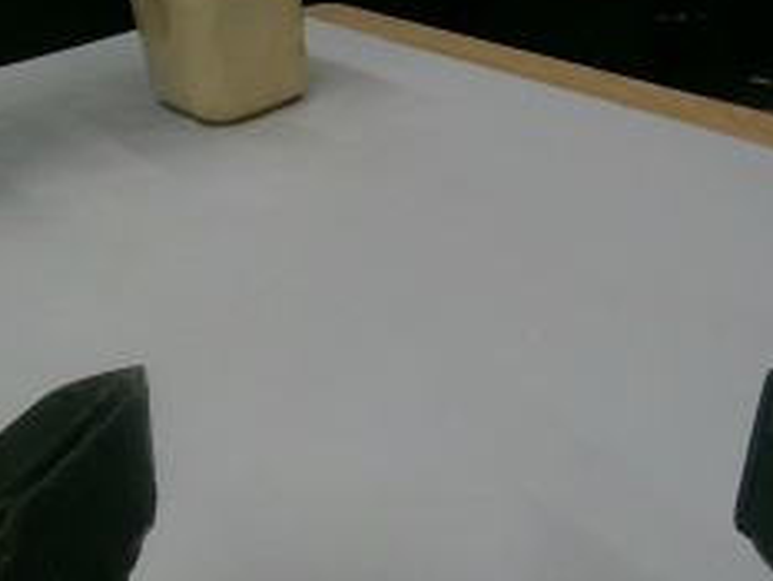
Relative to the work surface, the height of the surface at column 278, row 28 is 5 centimetres.
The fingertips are 9 centimetres off the work surface.
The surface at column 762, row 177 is 0 centimetres above the work surface.
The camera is 17 centimetres above the work surface.
